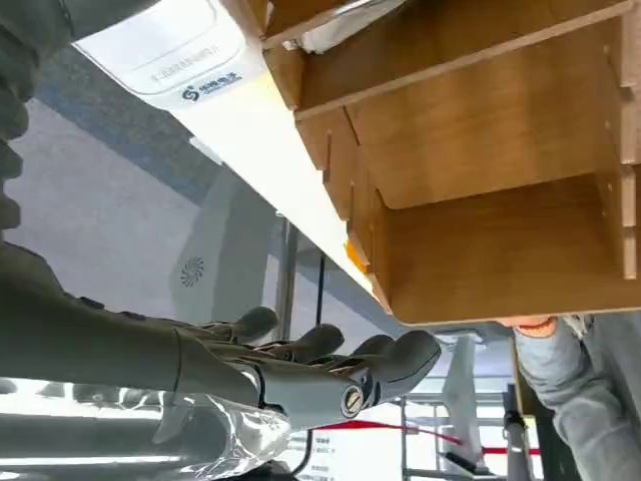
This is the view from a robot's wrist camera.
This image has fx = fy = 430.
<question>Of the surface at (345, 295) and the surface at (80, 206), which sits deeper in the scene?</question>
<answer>surface at (345, 295)</answer>
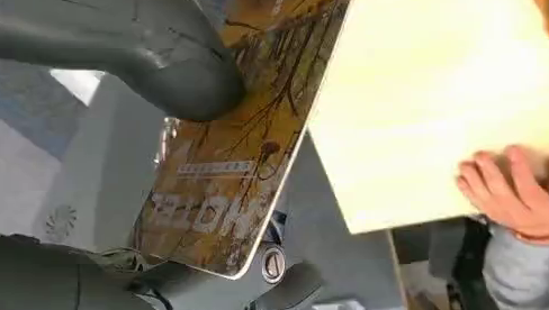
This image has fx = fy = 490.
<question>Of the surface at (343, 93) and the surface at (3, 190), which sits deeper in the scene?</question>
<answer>surface at (3, 190)</answer>
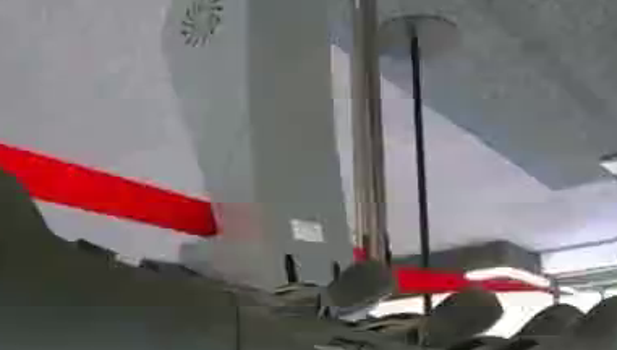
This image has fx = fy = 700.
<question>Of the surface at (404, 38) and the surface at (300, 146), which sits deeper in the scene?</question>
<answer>surface at (404, 38)</answer>
